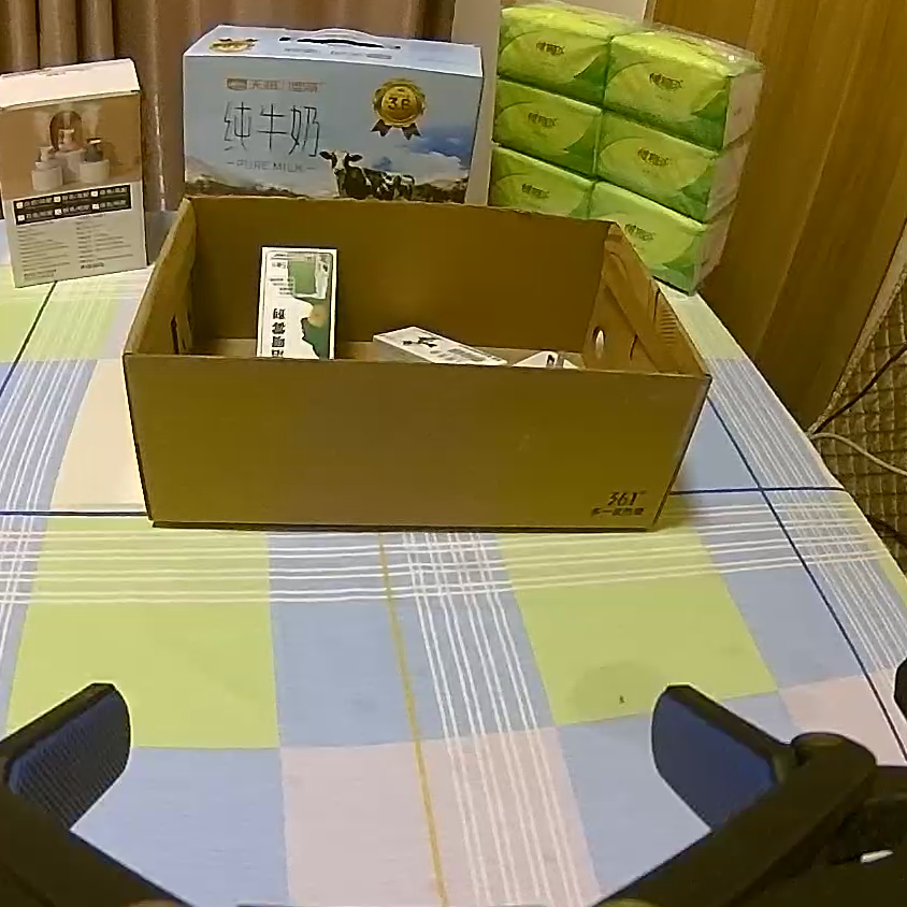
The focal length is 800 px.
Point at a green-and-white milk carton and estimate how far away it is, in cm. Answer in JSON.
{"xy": [297, 304], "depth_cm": 55.6}
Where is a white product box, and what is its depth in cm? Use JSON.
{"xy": [71, 170], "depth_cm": 61.4}
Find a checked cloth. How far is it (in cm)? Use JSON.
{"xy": [221, 632], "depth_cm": 43.6}
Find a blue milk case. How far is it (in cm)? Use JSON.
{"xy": [331, 121], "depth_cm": 65.8}
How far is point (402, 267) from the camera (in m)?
0.596
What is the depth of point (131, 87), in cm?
58.9
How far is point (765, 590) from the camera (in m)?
0.492
